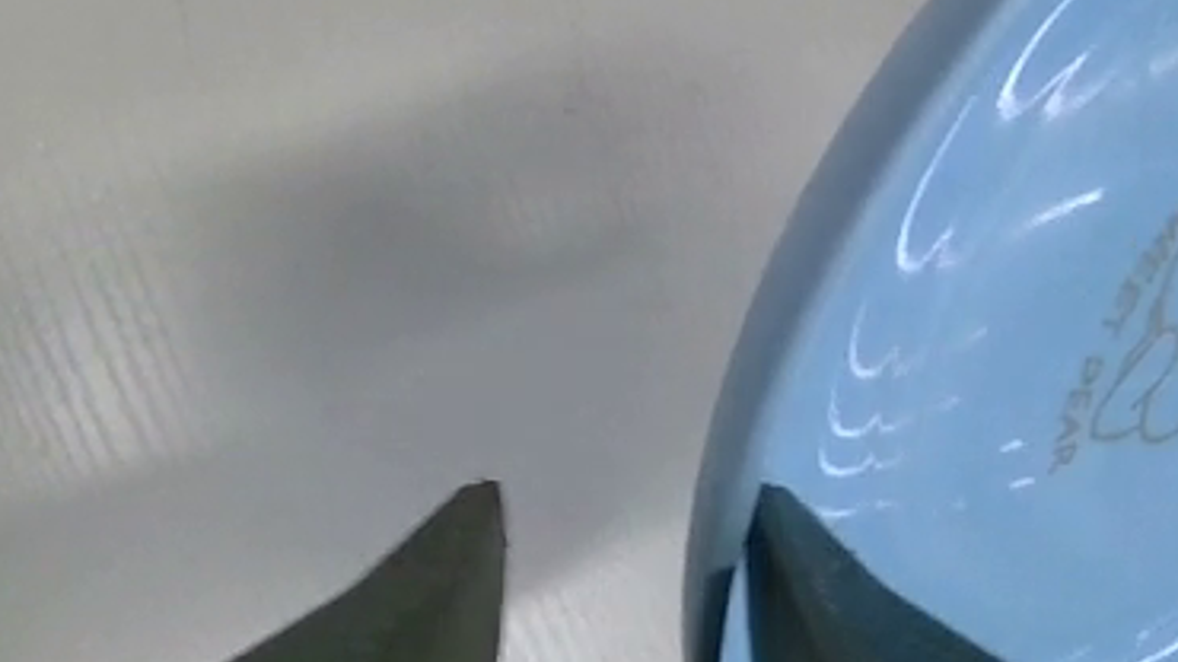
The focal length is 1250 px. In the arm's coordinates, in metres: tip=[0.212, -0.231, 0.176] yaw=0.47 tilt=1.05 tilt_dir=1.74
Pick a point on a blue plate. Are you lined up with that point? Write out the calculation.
Blue plate: at (1160, 348)
Going straight down, the gripper lands at: (312, 496)
Error right in the picture ≈ 0.083 m
Error up in the picture ≈ 0.023 m
Picture right, in the arm's axes = (cos(yaw), sin(yaw)) = (cos(0.47), sin(0.47)) = (0.892, 0.453)
Picture up, in the arm's axes = (-sin(yaw), cos(yaw)) = (-0.453, 0.892)
Move = error right * picture right + error up * picture up = 0.083 * (0.892, 0.453) + 0.023 * (-0.453, 0.892) = (0.064, 0.058) m
New position = tip + move = (0.212, -0.231) + (0.064, 0.058) = (0.276, -0.173) m
Distance to move = sqrt(0.064^2 + 0.058^2) = 0.086 m
Lined up (within 0.02 m)? 0.086 >= 0.02, so no
